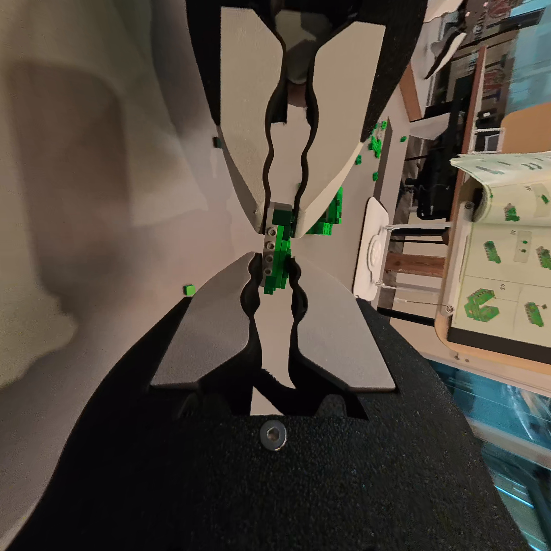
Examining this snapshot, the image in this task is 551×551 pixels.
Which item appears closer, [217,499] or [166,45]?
[217,499]

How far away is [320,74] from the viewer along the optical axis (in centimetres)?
9.8

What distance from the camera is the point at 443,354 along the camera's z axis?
3.189m

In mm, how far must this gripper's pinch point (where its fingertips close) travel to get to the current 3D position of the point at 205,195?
102

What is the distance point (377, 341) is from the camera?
0.076 metres

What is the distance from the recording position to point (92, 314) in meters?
0.150

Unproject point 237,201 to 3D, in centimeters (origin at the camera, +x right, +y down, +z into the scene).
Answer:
(-3.7, -7.3, 22.7)

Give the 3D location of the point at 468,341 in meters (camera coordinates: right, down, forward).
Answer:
(0.344, 0.118, 0.412)

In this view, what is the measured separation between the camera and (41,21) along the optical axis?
117 millimetres

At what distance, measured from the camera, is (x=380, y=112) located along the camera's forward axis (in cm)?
10.2

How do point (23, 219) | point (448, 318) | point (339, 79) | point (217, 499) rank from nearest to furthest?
point (217, 499) → point (339, 79) → point (23, 219) → point (448, 318)

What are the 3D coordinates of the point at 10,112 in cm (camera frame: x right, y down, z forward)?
(-13.0, -8.0, 11.3)

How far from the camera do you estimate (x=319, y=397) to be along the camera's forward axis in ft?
0.230

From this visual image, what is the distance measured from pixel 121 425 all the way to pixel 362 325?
2.93 inches

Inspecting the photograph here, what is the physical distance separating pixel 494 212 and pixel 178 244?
469 mm

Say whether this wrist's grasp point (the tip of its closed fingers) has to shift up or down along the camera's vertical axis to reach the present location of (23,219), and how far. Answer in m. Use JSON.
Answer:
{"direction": "up", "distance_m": 0.020}

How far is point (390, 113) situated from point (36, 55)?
1.976 feet

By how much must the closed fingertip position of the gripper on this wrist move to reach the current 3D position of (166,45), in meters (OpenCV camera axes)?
(-0.076, -0.151, 0.018)

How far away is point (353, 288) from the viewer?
1.598 ft

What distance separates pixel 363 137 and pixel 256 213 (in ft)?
0.200

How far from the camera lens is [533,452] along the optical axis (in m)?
2.694

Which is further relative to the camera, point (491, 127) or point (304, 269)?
point (491, 127)

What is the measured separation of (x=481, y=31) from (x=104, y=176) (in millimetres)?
5919

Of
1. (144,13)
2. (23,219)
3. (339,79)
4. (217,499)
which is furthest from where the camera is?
(144,13)

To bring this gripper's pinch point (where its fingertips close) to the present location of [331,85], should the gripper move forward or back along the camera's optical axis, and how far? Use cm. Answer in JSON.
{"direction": "back", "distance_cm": 4.4}

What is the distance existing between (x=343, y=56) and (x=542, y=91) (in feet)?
16.552
